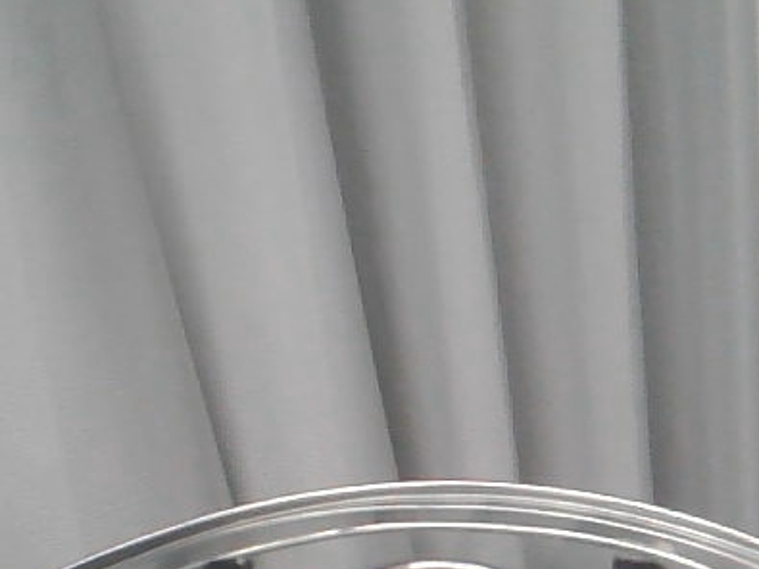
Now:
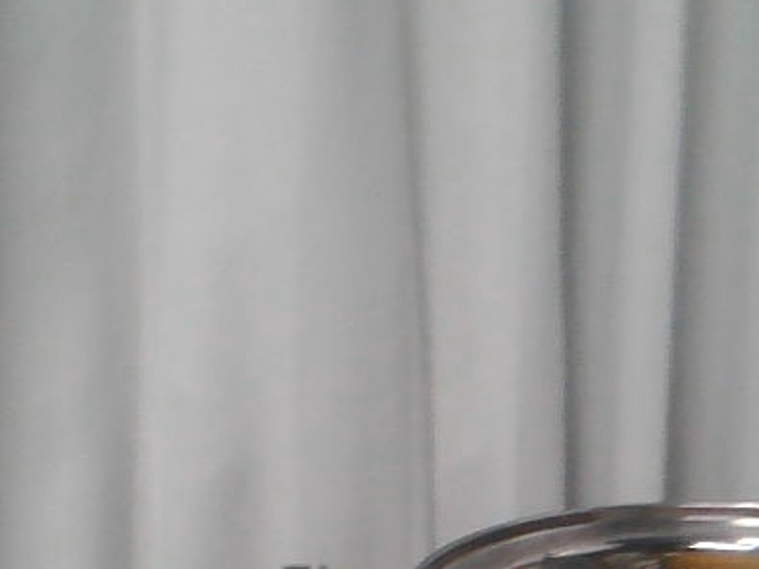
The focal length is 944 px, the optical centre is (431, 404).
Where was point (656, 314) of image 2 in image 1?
[499, 456]
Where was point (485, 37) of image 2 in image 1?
[269, 210]
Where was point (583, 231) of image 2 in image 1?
[411, 378]
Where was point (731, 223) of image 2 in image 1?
[566, 337]
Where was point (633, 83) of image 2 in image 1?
[443, 222]
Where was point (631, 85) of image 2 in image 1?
[441, 224]
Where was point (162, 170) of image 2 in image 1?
out of view
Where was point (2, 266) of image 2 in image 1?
out of view
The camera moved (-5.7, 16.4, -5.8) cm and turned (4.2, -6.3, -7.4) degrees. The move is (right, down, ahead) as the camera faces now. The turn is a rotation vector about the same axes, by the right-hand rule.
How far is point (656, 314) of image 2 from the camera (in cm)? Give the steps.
Match in image 1: (499, 456)
Lens distortion: small
Without the rotation = (499, 456) rotated by (-4.2, 6.3, 7.4) degrees = (593, 542)
Disparity in y = 542 - 314 = 228 px
Pixels from centre = 542 - 404 = 138 px
Depth = (focal length × move down - pixels from centre × move ahead) / disparity = (944 × 16.4 - 138 × (-5.8)) / 228 = (15481.6 - (-800.4)) / 228 = 16282 / 228 = 71.4 cm
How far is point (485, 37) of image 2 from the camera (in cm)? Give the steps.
Match in image 1: (269, 210)
Lens distortion: small
Without the rotation = (269, 210) rotated by (-4.2, 6.3, 7.4) degrees = (397, 271)
Disparity in y = 271 - 37 = 234 px
Pixels from centre = 271 - 404 = -133 px
Depth = (focal length × move down - pixels from centre × move ahead) / disparity = (944 × 16.4 - (-133) × (-5.8)) / 234 = (15481.6 - 771.4) / 234 = 14710.2 / 234 = 62.9 cm
